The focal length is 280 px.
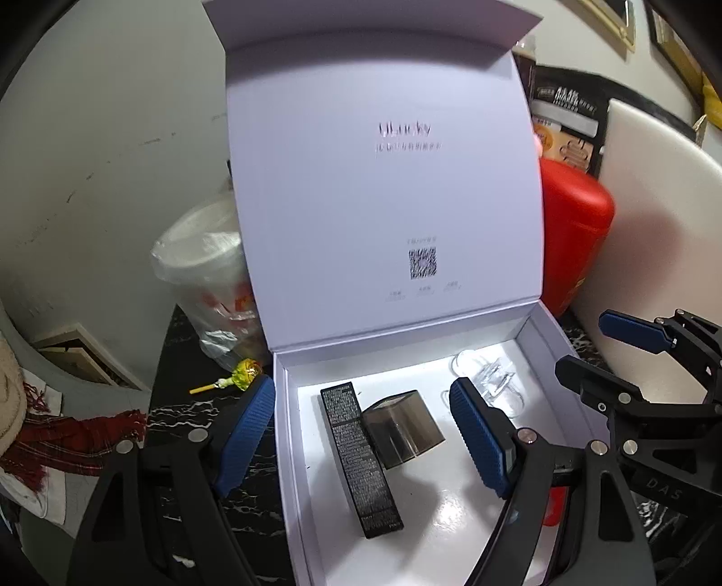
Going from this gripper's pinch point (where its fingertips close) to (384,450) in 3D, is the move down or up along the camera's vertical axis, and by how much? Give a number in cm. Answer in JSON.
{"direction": "down", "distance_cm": 6.2}

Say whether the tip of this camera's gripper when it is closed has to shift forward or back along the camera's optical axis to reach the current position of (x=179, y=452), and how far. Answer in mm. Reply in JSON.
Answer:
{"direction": "back", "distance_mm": 72}

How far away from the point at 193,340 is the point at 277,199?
0.667ft

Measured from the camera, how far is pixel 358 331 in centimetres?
18.8

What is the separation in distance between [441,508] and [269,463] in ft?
0.438

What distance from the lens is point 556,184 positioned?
0.532ft

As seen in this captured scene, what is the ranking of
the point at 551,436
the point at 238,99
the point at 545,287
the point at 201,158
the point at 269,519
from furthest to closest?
1. the point at 201,158
2. the point at 545,287
3. the point at 551,436
4. the point at 269,519
5. the point at 238,99

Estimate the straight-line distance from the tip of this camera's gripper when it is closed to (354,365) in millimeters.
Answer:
83

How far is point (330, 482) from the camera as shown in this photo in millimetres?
169

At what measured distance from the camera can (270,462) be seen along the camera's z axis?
183 millimetres

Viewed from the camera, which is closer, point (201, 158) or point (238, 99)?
point (238, 99)

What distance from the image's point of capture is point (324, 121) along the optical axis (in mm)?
141

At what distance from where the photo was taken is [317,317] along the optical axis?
0.180 metres

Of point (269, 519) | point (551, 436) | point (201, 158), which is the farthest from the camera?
point (201, 158)

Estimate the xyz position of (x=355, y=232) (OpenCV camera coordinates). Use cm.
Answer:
(-0.3, -4.4, 16.5)

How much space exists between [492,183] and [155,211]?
0.417 m

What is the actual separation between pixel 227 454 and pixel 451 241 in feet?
0.561

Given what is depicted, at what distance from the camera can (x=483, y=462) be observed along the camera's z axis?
0.237ft

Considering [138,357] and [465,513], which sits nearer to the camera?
[465,513]

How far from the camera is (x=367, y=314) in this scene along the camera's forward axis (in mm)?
184

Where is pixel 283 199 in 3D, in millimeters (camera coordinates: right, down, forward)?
(-46, -63, 153)

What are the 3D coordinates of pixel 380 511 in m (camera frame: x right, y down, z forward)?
(0.013, 0.131, 0.140)

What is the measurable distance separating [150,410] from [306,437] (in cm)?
17.2

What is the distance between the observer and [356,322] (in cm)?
18.5

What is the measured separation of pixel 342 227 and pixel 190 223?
0.113 meters

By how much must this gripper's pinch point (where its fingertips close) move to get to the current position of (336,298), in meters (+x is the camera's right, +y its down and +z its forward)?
(-0.015, -0.039, 0.047)

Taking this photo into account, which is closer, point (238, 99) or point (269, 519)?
point (238, 99)
